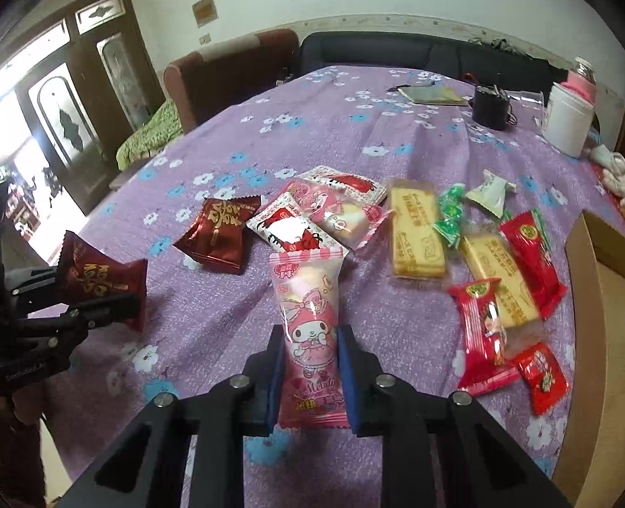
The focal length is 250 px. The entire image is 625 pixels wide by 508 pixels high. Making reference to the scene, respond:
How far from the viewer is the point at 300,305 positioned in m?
0.119

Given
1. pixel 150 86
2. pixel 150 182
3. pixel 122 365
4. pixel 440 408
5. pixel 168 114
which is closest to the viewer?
pixel 440 408

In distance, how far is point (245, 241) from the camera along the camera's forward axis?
0.184 meters

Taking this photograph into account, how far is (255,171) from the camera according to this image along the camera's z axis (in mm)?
249

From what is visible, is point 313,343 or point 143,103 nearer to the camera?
point 313,343

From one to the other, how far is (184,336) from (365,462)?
0.128m

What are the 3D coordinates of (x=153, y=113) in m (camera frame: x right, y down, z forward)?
(-1.982, -1.788, 2.361)

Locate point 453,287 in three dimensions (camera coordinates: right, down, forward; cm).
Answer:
(8.5, 1.9, 13.6)

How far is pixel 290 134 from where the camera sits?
0.294m

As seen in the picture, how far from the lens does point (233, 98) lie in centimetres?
120.1

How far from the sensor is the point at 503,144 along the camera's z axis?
0.233 metres

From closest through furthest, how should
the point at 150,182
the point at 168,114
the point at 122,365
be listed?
1. the point at 122,365
2. the point at 150,182
3. the point at 168,114

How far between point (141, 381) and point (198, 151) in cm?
30.2

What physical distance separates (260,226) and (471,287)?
0.452 ft

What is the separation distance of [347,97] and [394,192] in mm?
302

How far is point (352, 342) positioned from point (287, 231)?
0.086 meters

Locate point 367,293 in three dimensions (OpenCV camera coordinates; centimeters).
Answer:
(3.2, 2.3, 14.5)

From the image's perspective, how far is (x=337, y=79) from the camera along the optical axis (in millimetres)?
476

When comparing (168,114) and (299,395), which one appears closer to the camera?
(299,395)

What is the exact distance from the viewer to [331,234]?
0.528 feet

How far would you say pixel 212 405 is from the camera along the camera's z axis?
0.205 ft

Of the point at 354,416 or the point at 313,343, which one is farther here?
the point at 313,343

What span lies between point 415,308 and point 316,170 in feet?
0.475
